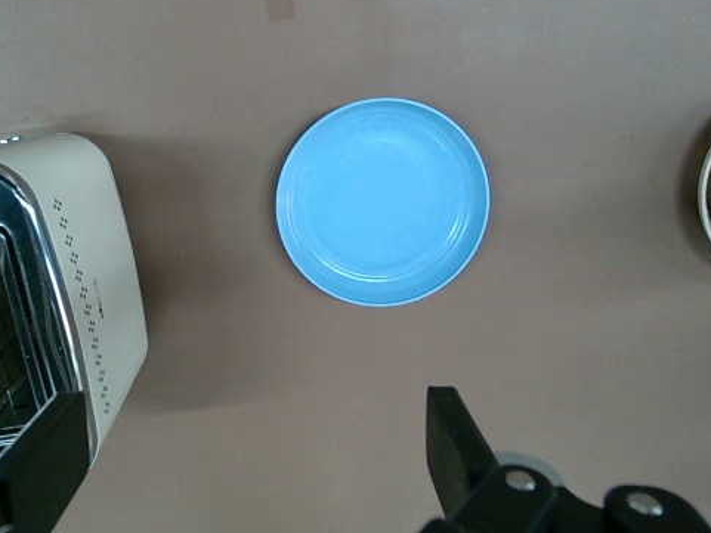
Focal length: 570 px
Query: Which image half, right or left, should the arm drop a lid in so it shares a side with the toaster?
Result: left
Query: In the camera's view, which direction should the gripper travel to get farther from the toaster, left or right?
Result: right
